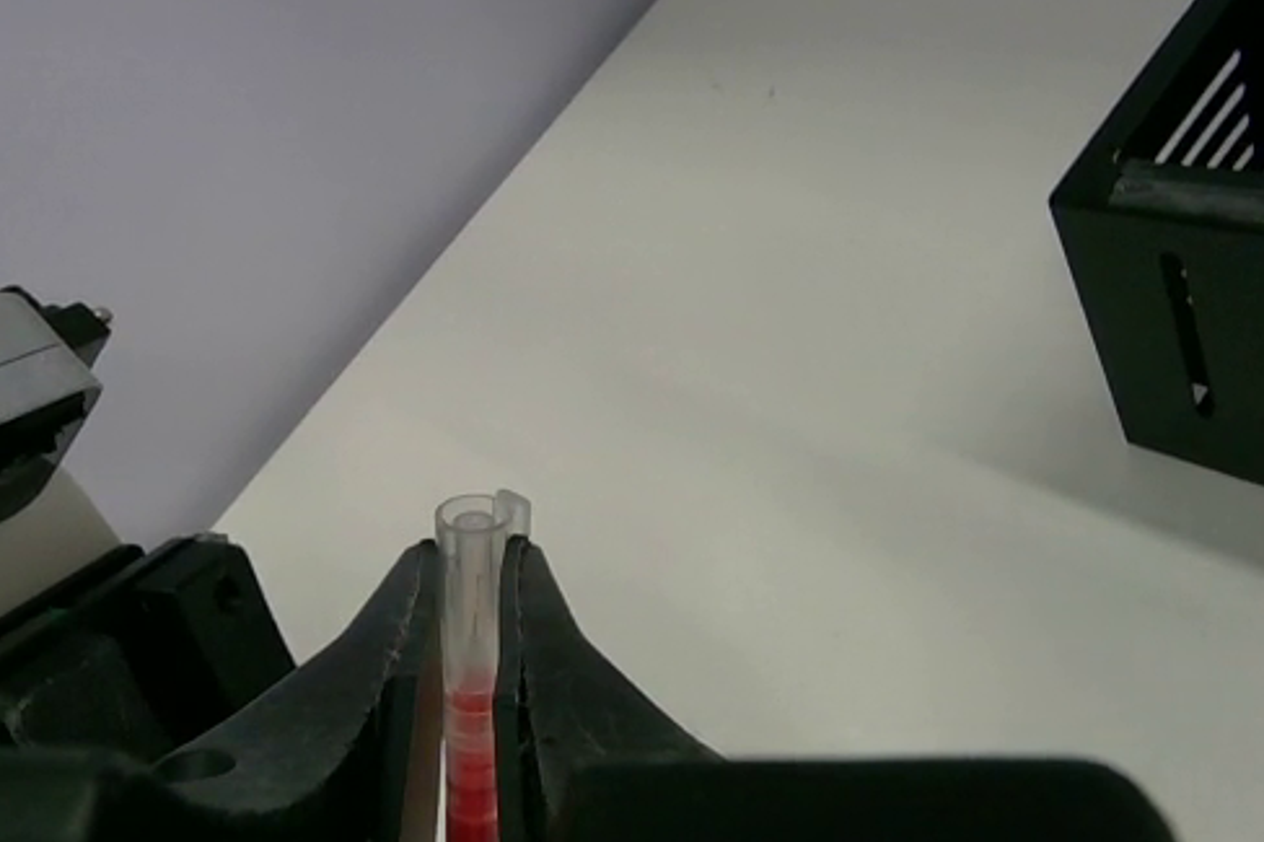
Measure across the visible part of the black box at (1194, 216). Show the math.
Physical span: about 14.5 cm
Edge pixels: (1194, 6), (1194, 459)
Apparent span = 459 - 6 = 453 px
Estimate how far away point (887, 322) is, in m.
0.465
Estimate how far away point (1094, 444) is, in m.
0.376
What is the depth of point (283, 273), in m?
0.702
